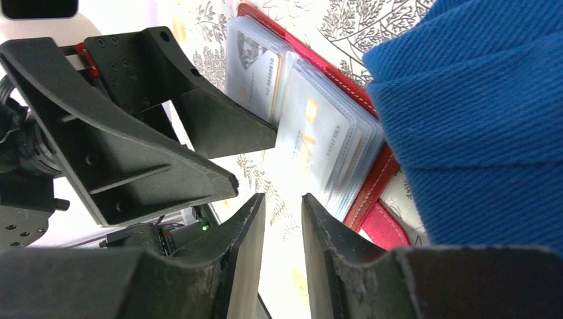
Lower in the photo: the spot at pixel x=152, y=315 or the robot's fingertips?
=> the spot at pixel x=152, y=315
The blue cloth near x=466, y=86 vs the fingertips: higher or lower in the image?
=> higher
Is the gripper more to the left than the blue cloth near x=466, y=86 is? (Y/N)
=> Y
